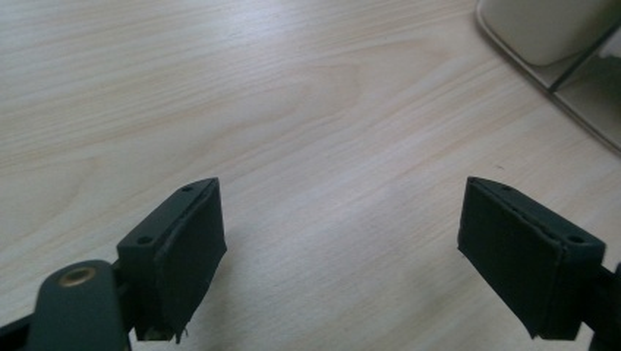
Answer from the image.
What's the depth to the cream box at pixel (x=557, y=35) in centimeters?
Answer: Somewhere near 14.9 centimetres.
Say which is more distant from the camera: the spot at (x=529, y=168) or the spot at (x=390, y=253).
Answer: The spot at (x=529, y=168) is the farther one.
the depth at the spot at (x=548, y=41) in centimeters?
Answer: Looks like 15.3 centimetres.
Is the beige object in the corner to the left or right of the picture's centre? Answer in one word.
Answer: Right
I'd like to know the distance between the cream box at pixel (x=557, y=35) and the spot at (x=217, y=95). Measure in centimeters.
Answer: Looks like 16.2 centimetres.
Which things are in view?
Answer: Two black gripper jaws, a light wood-grain surface and part of a beige tray-like object.
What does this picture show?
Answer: A robot gripper's two open black jaws are over a pale wood-grain surface, with part of a beige, tray-like object in the top right corner.
